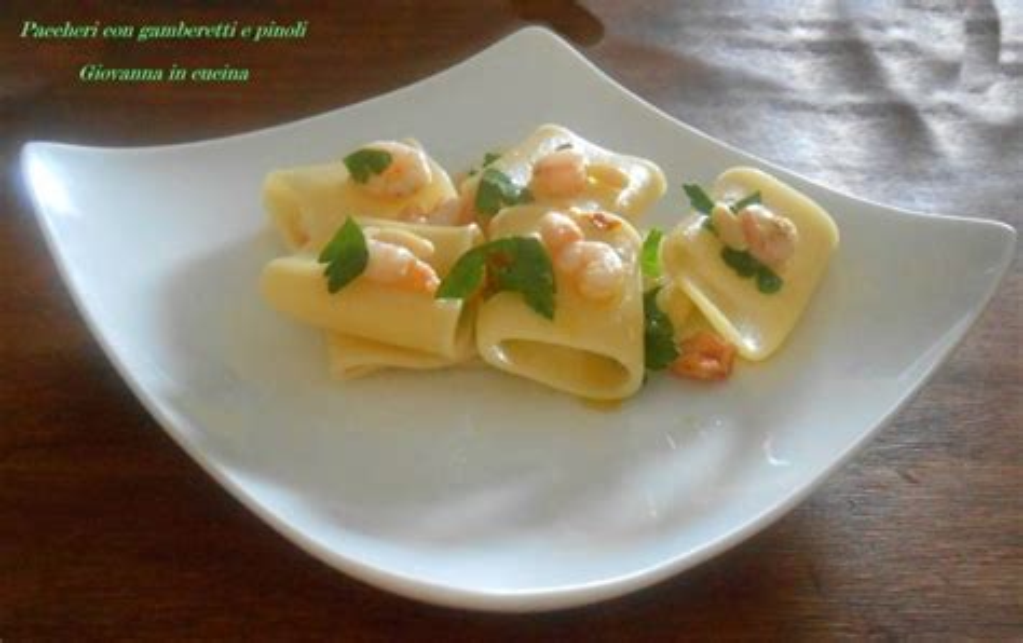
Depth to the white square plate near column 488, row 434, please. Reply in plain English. Relative to the camera, the white square plate near column 488, row 434 sits at a depth of 44.2 centimeters.
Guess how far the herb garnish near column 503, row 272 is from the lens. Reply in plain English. By my estimate, the herb garnish near column 503, row 272 is 45.6 centimeters from the camera.
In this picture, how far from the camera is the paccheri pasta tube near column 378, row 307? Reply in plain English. From where the picture was taken, the paccheri pasta tube near column 378, row 307 is about 45.4 centimeters away.
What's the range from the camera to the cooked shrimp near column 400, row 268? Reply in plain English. The cooked shrimp near column 400, row 268 is at a depth of 45.3 centimeters.
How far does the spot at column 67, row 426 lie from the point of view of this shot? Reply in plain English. In this image, the depth of the spot at column 67, row 426 is roughly 45.0 centimeters.
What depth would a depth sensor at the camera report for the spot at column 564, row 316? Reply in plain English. The depth of the spot at column 564, row 316 is 45.3 centimeters.
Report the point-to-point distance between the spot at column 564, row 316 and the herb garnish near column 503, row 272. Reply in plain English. The straight-line distance between the spot at column 564, row 316 and the herb garnish near column 503, row 272 is 1.8 centimeters.
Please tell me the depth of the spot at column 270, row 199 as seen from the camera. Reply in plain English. Seen from the camera, the spot at column 270, row 199 lies at a depth of 49.0 centimeters.
